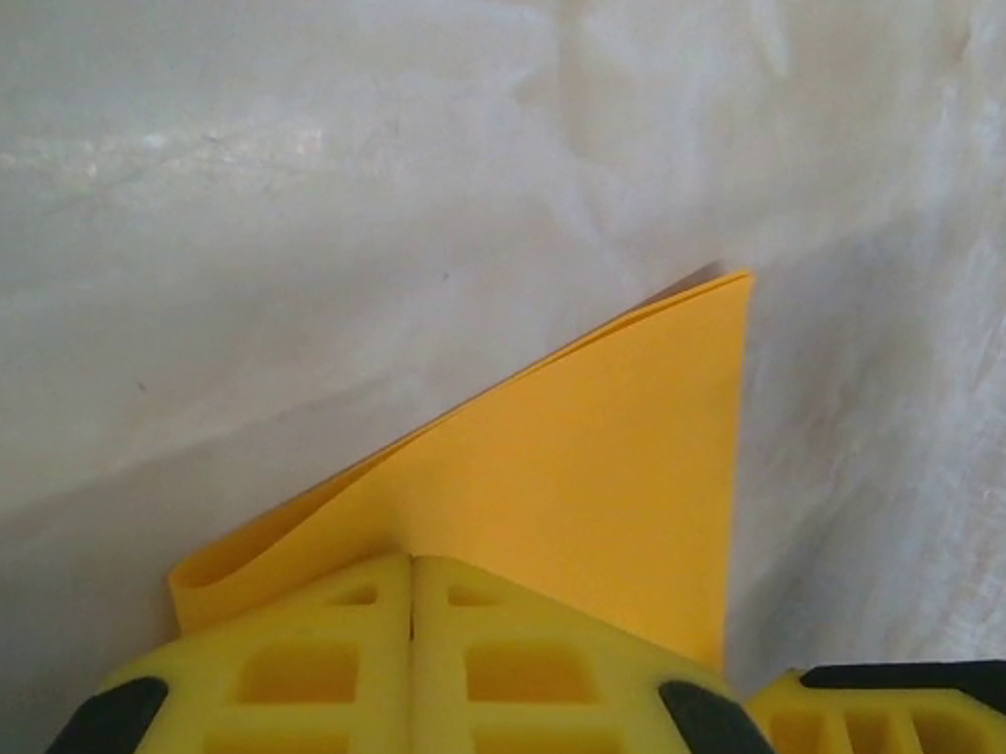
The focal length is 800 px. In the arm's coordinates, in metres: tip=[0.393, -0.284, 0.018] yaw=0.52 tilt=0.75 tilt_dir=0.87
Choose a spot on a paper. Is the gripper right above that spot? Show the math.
Paper: pixel (590, 451)
Where the gripper would land: (400, 589)
Gap right in the image: about 0.034 m
Gap up in the image: about 0.008 m
Image right, in the arm's axes = (cos(yaw), sin(yaw)) = (cos(0.52), sin(0.52)) = (0.868, 0.497)
Image up, in the arm's axes = (-sin(yaw), cos(yaw)) = (-0.497, 0.868)
Move = gap right * image right + gap up * image up = 0.034 * (0.868, 0.497) + 0.008 * (-0.497, 0.868) = (0.026, 0.024) m
Goal = tip + move = (0.393, -0.284) + (0.026, 0.024) = (0.419, -0.260) m
Distance to move = sqrt(0.026^2 + 0.024^2) = 0.035 m
Lined up (within 0.02 m)? 0.035 >= 0.02, so no
